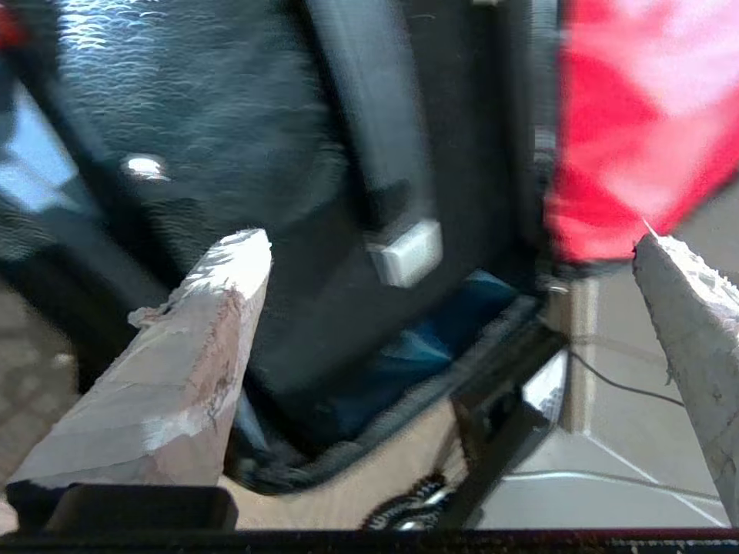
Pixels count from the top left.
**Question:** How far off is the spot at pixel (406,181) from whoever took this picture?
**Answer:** It's roughly 21.4 cm from the lens.

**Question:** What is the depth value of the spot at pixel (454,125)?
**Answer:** About 22.8 cm.

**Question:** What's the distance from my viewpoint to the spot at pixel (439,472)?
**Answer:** About 67.2 cm.

